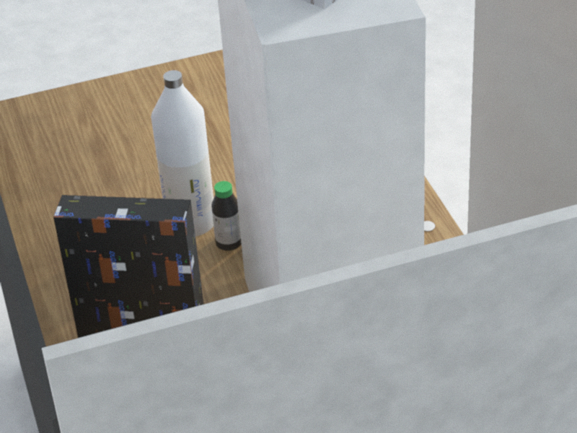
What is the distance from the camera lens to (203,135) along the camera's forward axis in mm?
2457

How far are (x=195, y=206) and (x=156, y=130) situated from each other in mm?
162

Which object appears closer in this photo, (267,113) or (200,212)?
(267,113)

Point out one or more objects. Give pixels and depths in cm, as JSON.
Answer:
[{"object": "box", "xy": [127, 259], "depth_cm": 220.1}]

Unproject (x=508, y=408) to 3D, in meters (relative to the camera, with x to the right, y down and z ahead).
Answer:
(0.281, 0.244, 1.880)

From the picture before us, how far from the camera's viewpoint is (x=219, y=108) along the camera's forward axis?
112.33 inches

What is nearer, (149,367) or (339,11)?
(149,367)

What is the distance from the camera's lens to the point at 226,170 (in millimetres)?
2704

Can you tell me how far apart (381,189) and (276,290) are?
374 mm

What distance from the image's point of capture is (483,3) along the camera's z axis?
10.229ft

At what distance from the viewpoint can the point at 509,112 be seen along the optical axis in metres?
3.129

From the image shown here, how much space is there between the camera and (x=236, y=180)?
232.0 cm

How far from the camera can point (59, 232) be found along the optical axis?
218.2cm

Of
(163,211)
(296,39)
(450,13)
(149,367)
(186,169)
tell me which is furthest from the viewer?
(450,13)

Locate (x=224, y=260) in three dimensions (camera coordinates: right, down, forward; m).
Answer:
(-0.109, 0.076, 2.515)

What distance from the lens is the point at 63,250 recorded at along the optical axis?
7.234 ft

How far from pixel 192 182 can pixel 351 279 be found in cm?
88.7

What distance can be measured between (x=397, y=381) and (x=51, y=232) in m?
1.001
